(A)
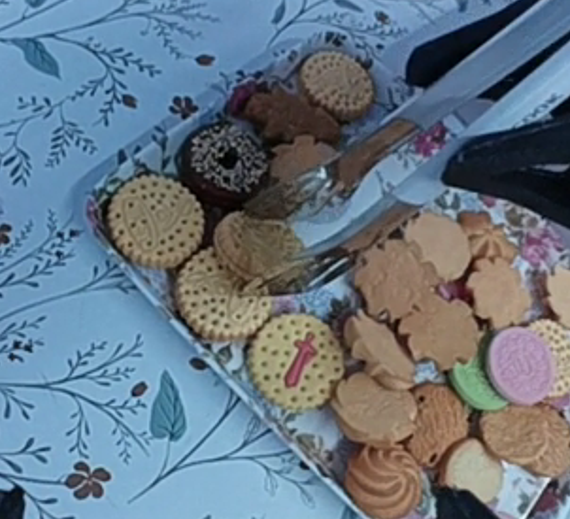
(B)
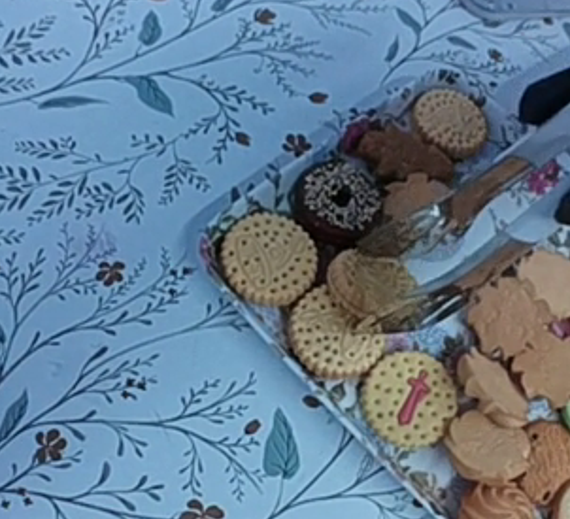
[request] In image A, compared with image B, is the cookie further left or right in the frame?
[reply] left
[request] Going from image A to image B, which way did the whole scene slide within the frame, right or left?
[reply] right
